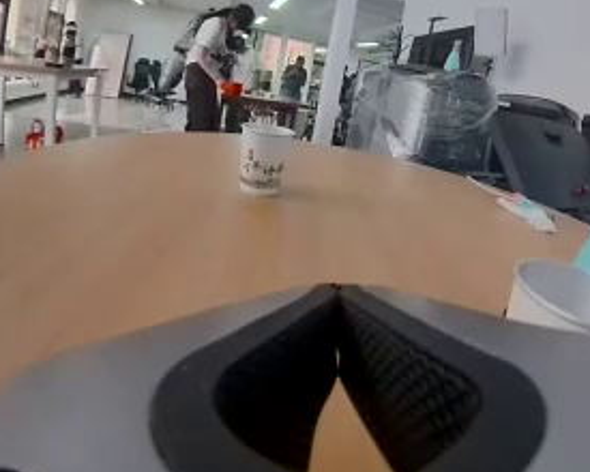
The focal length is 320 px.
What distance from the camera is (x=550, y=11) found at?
5.294ft

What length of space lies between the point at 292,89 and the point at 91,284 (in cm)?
533.5

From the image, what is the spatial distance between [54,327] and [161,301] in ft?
0.240

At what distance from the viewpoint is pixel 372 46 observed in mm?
4536

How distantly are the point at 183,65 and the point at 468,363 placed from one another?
2.953 metres

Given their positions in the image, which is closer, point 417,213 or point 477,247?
point 477,247

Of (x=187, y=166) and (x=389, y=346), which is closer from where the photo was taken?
(x=389, y=346)

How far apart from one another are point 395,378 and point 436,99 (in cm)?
135.6

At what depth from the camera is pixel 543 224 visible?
47.5 centimetres

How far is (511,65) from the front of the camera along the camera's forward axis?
2.062m

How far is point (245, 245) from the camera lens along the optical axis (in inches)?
12.86

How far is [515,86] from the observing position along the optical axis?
206.2 centimetres

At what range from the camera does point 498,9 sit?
1.693 meters

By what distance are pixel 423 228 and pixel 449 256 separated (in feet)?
0.240

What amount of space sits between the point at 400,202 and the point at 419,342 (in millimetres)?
458

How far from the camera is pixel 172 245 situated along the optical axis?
0.302 m

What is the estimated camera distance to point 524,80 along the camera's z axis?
197.8 cm

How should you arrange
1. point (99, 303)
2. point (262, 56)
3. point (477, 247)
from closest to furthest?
point (99, 303), point (477, 247), point (262, 56)

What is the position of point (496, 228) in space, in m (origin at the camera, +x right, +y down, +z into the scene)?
(0.309, 0.005, 0.458)

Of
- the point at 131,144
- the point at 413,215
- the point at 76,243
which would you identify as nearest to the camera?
the point at 76,243

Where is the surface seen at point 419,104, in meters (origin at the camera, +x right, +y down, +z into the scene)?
(0.516, -0.523, 1.190)

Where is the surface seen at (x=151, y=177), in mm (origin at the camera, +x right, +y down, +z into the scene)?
(-199, -72, 430)

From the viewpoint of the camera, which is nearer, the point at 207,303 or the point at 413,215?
the point at 207,303
